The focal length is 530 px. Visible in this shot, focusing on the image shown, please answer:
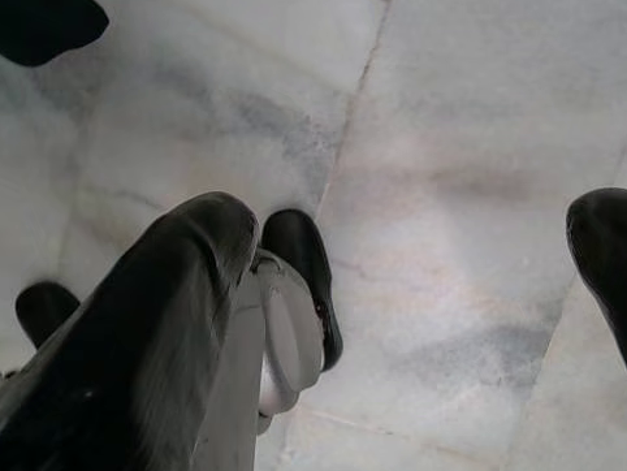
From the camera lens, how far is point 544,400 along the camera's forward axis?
2.046 ft

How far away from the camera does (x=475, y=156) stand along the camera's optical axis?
0.593 m

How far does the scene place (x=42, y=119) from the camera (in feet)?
2.009

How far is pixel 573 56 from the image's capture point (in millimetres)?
577

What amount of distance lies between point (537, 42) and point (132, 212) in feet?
1.634

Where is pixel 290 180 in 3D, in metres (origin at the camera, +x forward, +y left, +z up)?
(0.603, 0.025, 0.063)

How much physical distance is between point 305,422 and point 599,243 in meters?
0.596

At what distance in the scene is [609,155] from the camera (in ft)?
1.928

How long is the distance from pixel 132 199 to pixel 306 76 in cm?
24.1

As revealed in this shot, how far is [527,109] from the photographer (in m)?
0.585

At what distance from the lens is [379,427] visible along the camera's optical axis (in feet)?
2.089

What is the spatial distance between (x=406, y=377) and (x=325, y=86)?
35.2 centimetres

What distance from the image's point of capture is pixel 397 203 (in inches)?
23.73

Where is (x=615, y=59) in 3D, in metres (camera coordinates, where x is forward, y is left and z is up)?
(0.576, -0.345, 0.201)

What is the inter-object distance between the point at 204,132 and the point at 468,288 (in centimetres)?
35.2

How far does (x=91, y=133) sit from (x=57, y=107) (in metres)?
0.046

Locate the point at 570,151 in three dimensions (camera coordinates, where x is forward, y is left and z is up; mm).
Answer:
(588, -296, 97)

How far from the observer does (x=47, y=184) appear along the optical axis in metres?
0.620
